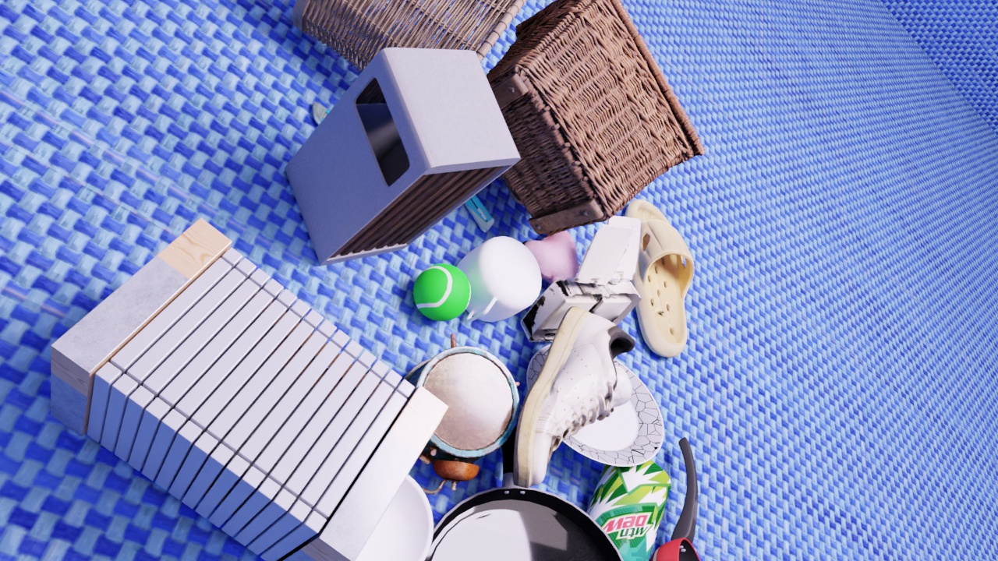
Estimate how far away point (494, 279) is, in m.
0.827
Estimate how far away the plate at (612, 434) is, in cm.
88.8
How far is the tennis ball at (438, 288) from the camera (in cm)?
81.0
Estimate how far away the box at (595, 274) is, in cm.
90.1
